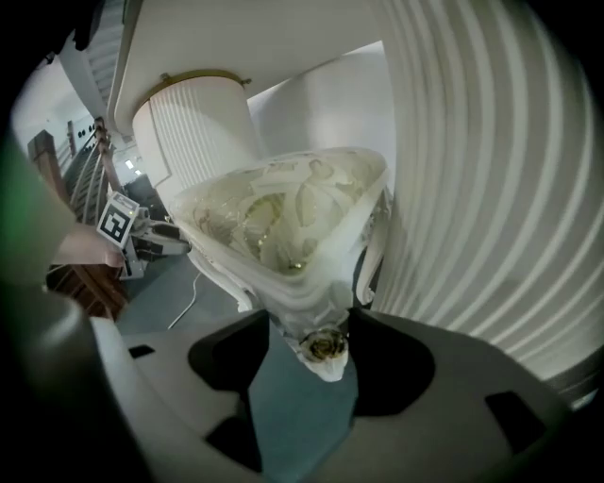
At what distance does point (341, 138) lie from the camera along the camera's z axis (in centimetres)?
42.4

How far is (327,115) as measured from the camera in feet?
1.29

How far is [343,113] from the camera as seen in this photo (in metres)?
0.36

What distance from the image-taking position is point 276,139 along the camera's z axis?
54.3 centimetres
